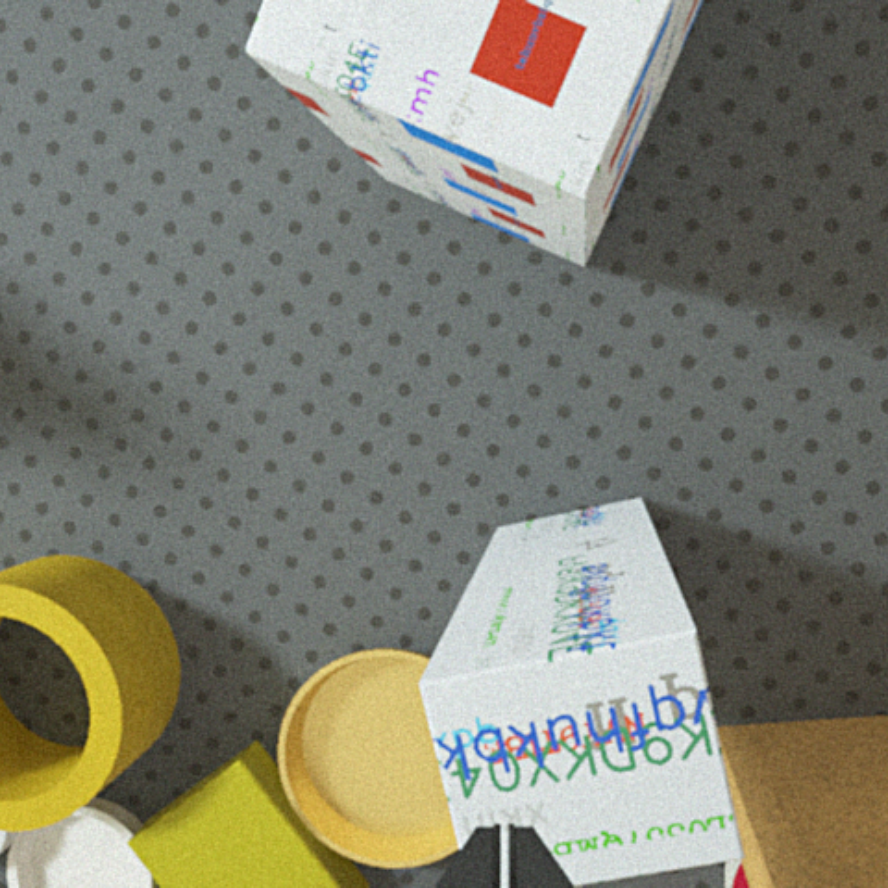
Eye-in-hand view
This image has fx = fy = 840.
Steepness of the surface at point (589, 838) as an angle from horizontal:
0°
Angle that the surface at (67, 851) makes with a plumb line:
90°
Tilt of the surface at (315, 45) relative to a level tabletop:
0°
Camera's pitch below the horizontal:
79°
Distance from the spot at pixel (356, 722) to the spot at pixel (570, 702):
21 cm
